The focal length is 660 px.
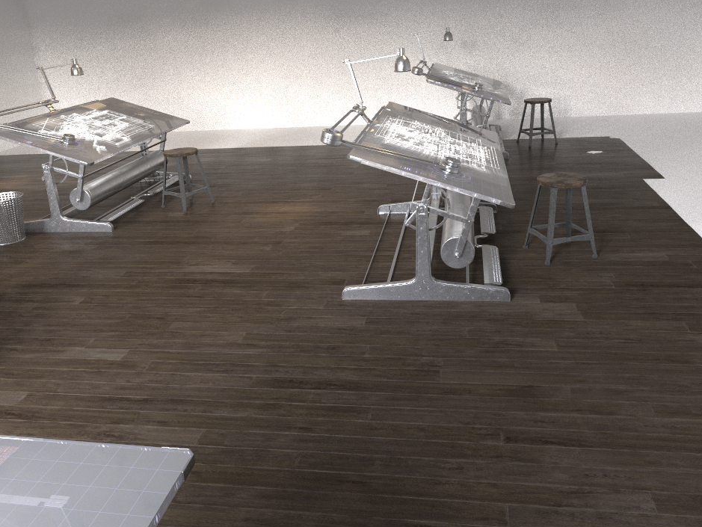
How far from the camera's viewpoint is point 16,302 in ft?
13.9

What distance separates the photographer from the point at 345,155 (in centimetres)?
790

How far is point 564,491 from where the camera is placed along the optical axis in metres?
2.35

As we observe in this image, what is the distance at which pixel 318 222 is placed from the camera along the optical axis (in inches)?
214

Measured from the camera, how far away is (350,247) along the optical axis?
4819 mm

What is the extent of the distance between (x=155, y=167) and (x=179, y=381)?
13.3ft

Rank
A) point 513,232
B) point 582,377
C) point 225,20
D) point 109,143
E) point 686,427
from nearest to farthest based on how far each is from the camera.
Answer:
point 686,427
point 582,377
point 513,232
point 109,143
point 225,20

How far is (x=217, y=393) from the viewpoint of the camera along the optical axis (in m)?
3.08

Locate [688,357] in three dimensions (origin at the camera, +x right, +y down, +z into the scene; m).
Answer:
(1.57, 0.44, 3.12)

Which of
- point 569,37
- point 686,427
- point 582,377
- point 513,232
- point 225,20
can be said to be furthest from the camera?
point 225,20

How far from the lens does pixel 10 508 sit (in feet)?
4.20

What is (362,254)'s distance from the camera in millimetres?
4675

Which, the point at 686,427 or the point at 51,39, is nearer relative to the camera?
the point at 686,427

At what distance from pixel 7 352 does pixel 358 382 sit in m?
1.96

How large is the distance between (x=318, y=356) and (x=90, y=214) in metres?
3.70

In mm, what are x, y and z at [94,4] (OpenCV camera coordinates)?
(-3927, -3959, 9933)

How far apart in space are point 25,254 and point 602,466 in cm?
445

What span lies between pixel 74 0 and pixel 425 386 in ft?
31.2

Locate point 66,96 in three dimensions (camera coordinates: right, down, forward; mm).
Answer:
(-4593, -2694, 10553)

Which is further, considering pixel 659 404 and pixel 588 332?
pixel 588 332

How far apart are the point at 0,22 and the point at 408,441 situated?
387 inches

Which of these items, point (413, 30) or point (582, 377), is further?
point (413, 30)

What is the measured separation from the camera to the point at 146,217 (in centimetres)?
589
